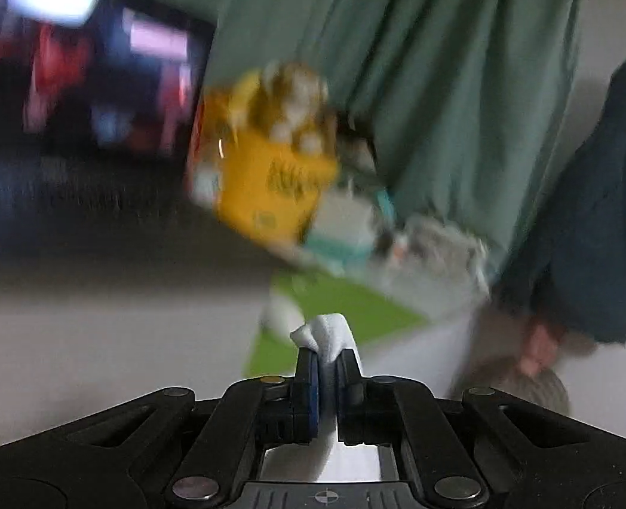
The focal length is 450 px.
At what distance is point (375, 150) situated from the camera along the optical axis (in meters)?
1.470

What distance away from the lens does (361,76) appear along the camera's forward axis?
1484 mm

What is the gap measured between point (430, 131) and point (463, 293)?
0.554m

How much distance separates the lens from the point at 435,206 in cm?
138.6

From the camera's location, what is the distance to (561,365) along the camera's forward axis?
1625mm

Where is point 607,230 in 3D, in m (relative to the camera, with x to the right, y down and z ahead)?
(0.918, -0.075, 1.186)

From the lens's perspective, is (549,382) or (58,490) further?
(549,382)

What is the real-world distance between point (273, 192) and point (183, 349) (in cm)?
65.8

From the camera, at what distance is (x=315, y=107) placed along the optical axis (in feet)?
3.082

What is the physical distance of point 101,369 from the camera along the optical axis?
261 mm

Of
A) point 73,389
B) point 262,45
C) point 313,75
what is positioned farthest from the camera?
point 262,45

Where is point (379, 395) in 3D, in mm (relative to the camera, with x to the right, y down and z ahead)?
(15, 33, 101)

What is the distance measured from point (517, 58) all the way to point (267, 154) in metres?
0.896

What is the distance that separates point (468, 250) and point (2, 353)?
4.160 feet

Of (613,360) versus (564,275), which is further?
(613,360)

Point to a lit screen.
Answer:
[58,52]

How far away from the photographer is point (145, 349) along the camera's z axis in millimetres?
284

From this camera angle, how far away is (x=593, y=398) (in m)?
1.549
